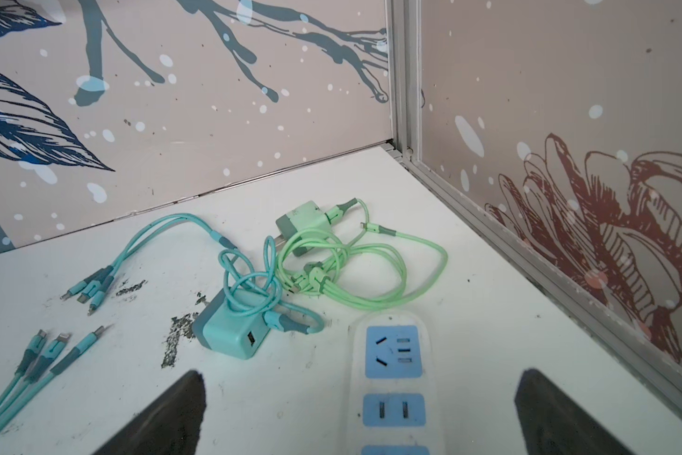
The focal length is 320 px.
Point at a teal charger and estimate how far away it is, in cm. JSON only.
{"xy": [232, 334], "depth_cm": 22.3}
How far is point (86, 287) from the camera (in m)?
0.30
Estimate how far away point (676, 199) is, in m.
0.22
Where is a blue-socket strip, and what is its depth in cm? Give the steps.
Position in the image: (394, 409)
Opposite edges: (362, 410), (425, 410)
Size in pixels = 425 - 362 = 63 px
Real size ~ 3.4 cm
Depth = focal length * real size / size in pixels = 320 * 3.4 / 63 = 17.3 cm
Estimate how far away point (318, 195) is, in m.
0.41
